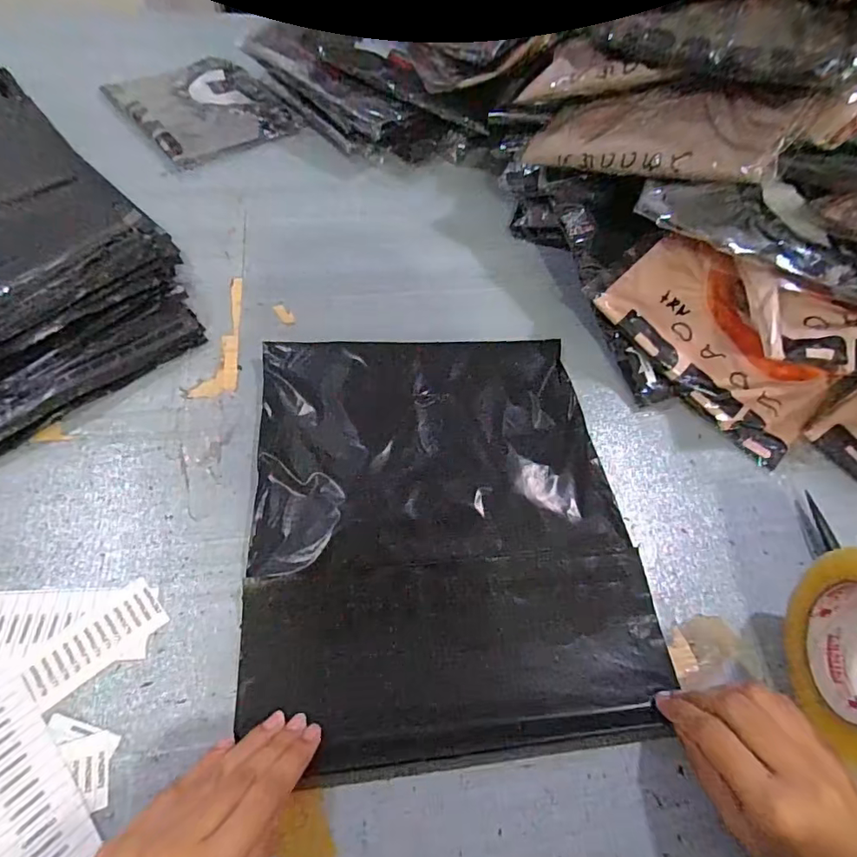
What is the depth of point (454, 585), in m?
0.36
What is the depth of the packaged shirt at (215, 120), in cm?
66.6
